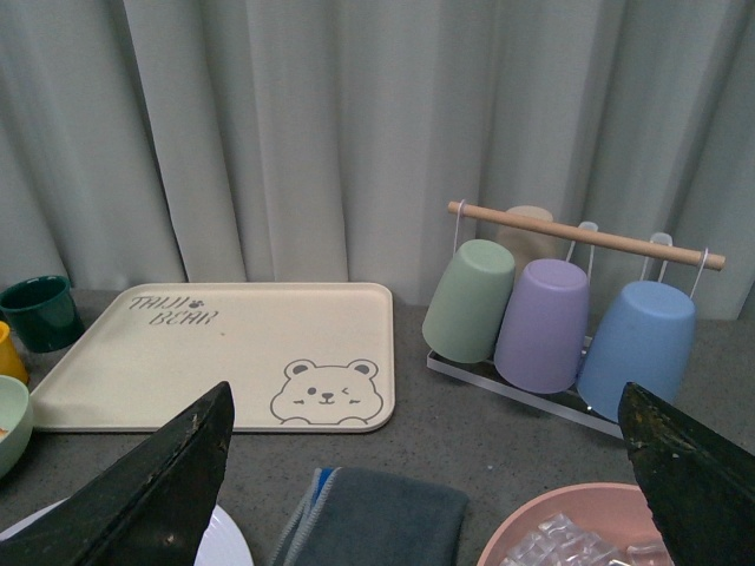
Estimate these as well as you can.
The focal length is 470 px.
Lateral shift needed to align the end effector with the cup rack at (568,406)? In centimetres, please. Say it as you would aloud. Answer: eighteen centimetres to the right
In a straight line, how far is the plate at (224,547) from the fingertips? In centimetres, please. Say it as you would aloud. Answer: thirty-one centimetres
What is the forward (approach-axis) distance from the jaw tips to the cup rack at (568,406)? In centimetres, please. Say it as you would aloud. Answer: twenty-seven centimetres
